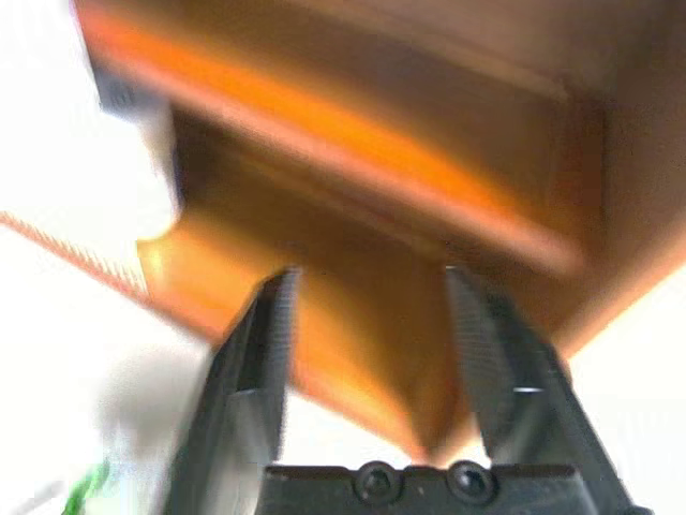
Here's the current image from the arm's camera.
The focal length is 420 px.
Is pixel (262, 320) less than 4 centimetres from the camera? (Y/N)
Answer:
N.
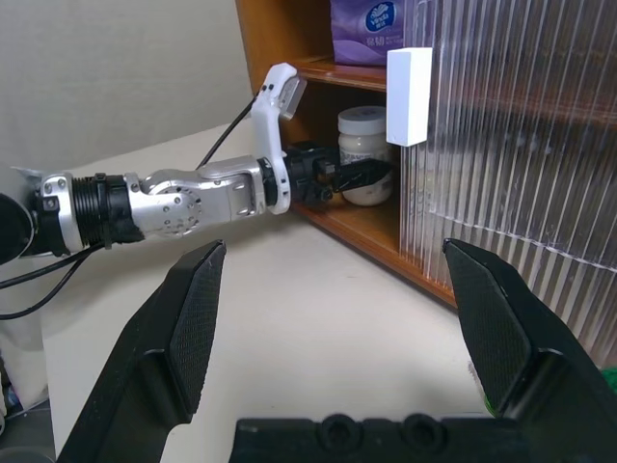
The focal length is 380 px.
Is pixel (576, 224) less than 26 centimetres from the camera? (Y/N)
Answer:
Y.
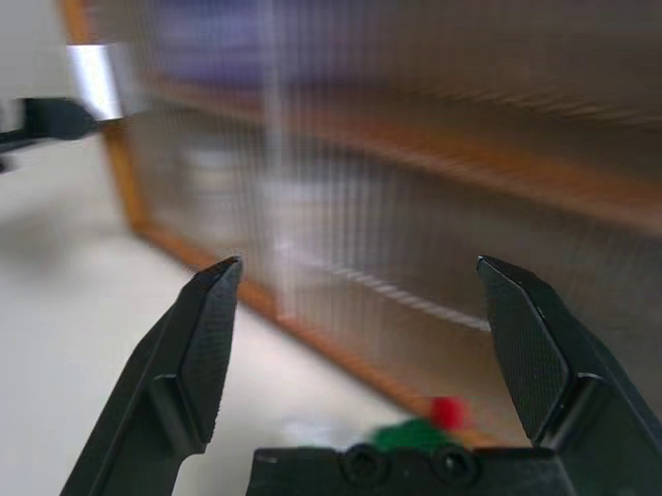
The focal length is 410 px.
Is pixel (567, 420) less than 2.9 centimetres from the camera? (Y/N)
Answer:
N.
